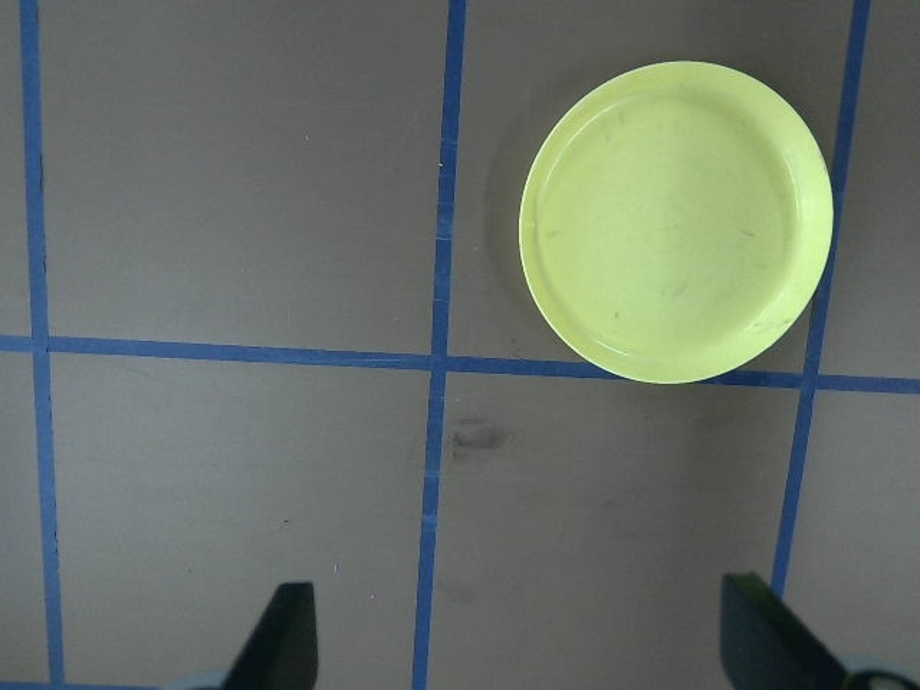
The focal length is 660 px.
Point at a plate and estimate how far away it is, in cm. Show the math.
Position in the image: (677, 220)
Edges: (675, 62), (675, 383)
Apparent size = 383 − 62 = 321 px
Actual size ≈ 18.6 cm
Depth = focal length × actual size ÷ apparent size = 660 × 18.6 ÷ 321 = 38.2 cm
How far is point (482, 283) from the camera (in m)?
0.407
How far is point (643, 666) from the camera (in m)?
0.458
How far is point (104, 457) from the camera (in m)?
0.420
